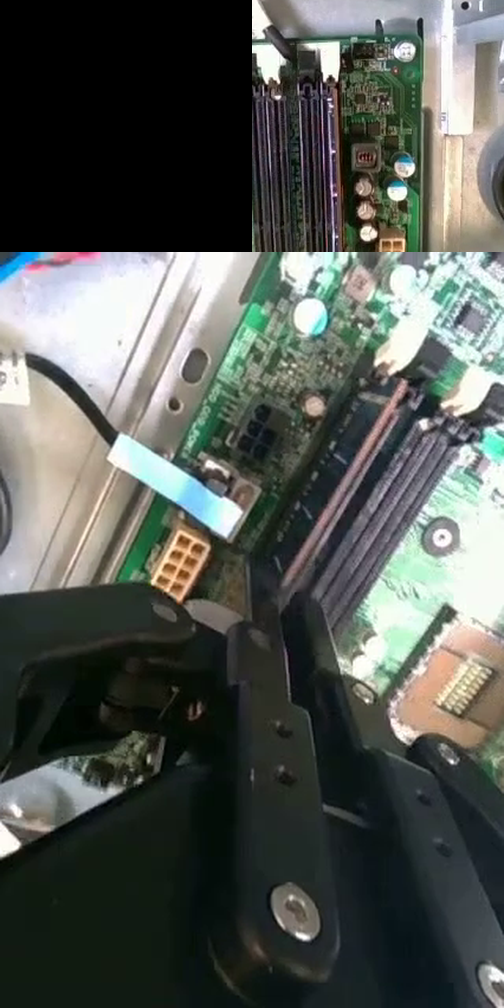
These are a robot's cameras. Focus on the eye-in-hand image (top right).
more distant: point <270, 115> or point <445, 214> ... Point <445, 214>.
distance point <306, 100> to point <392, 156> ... 0.041 m.
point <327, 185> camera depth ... 0.170 m.
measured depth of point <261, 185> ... 0.170 m.
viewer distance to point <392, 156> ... 0.184 m.
